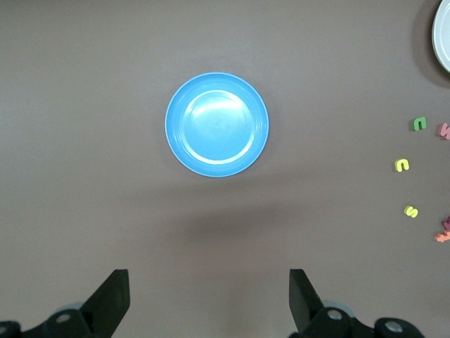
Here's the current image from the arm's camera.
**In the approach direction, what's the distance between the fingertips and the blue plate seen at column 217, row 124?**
383mm

